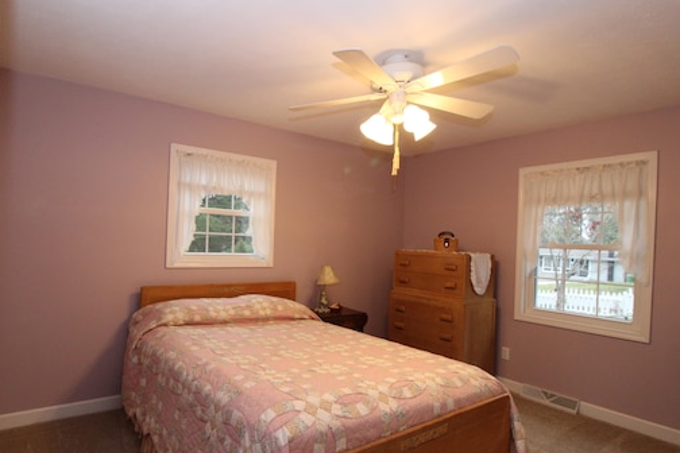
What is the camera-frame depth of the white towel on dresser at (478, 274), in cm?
376.6
